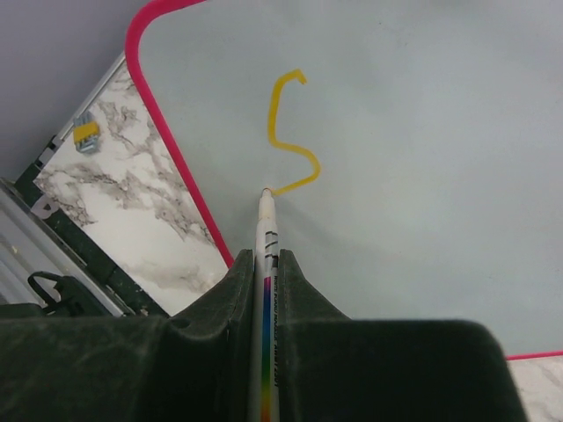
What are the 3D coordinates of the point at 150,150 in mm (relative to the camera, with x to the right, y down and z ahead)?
(-159, -75, 413)

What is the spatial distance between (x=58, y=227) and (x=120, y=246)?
0.108m

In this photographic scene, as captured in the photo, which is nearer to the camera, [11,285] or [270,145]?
[270,145]

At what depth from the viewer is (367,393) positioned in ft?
0.102

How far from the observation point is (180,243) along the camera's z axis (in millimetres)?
380

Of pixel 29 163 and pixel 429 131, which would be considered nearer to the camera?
pixel 429 131

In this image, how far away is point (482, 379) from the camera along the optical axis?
3.2 centimetres

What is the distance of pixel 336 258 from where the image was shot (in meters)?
0.215

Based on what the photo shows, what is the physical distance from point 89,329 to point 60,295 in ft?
1.421

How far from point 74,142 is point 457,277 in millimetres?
449

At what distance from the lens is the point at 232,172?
0.176m

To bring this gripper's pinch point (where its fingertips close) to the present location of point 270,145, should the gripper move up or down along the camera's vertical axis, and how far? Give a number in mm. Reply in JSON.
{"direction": "up", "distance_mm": 53}

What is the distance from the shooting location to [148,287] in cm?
37.7

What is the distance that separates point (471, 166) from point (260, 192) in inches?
4.70

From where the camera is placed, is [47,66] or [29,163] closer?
[47,66]

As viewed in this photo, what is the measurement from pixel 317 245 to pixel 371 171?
54 millimetres

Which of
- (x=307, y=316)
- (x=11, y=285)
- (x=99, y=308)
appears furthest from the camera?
(x=11, y=285)

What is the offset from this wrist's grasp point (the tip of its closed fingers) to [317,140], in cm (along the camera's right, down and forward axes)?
(2.3, -5.7, 2.6)

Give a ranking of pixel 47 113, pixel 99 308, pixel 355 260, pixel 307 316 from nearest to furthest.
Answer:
1. pixel 307 316
2. pixel 355 260
3. pixel 99 308
4. pixel 47 113

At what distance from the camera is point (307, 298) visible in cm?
9.3

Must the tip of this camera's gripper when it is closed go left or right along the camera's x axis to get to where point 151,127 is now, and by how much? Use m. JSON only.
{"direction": "left", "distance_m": 0.155}

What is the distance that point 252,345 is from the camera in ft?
0.347

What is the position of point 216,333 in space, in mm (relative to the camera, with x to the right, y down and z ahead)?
(-12, 22, 63)

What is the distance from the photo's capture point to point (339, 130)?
0.573ft

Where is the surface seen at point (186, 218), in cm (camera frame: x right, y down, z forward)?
(-10.8, 0.6, 38.4)

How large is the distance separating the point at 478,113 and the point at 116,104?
16.43 inches

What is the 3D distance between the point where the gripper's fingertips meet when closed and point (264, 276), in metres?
0.023
